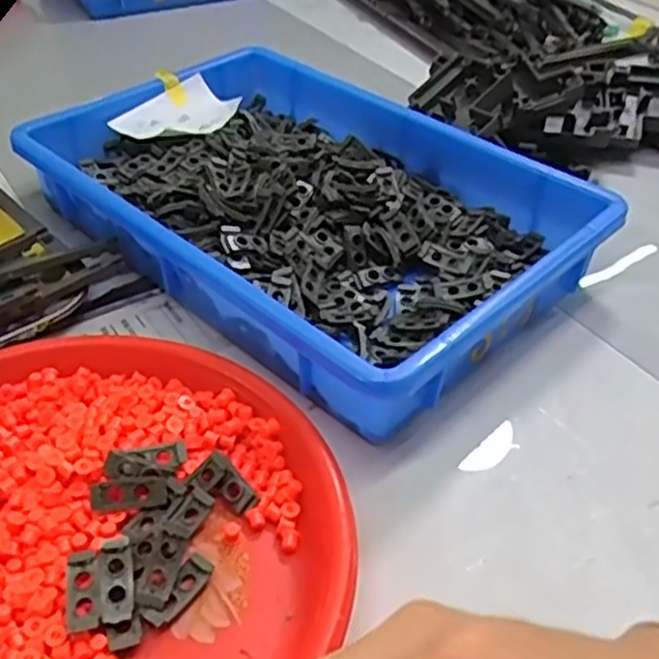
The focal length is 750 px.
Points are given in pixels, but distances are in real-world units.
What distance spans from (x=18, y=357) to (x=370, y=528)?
21.3cm

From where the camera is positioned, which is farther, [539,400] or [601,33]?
[601,33]

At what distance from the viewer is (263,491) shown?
0.376 m

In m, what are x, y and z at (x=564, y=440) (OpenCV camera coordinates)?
(0.129, 0.061, 0.418)

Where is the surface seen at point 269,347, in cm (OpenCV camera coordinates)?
(-3.5, 1.0, 43.6)

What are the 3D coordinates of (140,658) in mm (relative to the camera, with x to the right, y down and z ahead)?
(-78, 136, 311)

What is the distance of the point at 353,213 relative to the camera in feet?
1.718

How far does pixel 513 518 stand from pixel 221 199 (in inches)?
11.14

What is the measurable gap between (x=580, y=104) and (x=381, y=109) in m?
0.186

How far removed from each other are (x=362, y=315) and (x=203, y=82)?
0.296m

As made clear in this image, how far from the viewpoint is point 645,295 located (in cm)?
52.4

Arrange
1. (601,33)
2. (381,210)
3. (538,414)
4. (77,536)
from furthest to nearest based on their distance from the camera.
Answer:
(601,33), (381,210), (538,414), (77,536)

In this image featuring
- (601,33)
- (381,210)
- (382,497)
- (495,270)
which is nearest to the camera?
(382,497)

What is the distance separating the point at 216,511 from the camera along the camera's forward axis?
0.371 meters

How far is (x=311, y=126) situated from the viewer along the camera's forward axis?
2.080 ft

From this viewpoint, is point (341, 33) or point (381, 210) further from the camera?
point (341, 33)

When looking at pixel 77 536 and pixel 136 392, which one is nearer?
pixel 77 536

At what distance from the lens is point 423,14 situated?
85.6cm

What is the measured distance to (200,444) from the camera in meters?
0.389

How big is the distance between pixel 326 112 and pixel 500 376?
1.005ft

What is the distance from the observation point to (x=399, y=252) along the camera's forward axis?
1.683 ft

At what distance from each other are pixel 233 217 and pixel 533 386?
0.220 meters

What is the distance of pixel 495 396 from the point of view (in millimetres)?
439
